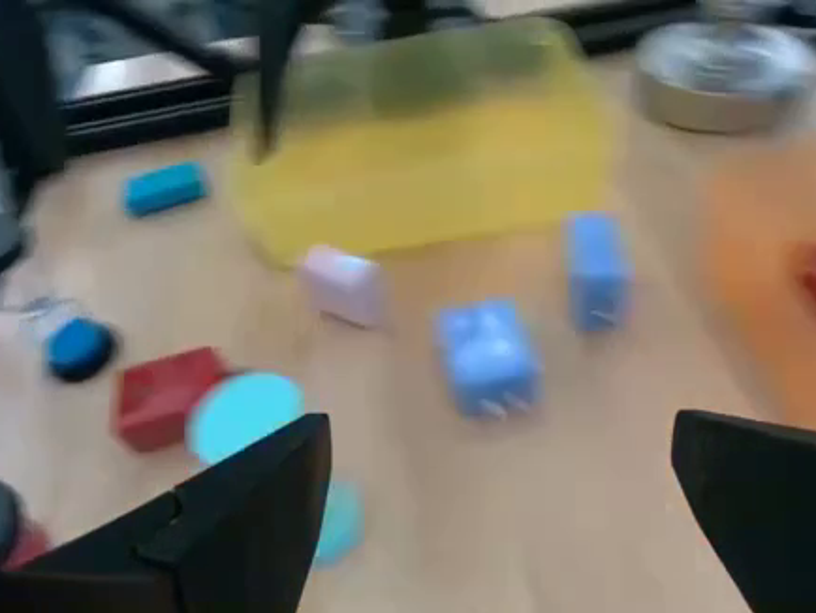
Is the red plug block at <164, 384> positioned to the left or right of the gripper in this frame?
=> left
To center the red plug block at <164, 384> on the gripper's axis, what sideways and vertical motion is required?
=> left by 17.3 cm; down by 9.1 cm
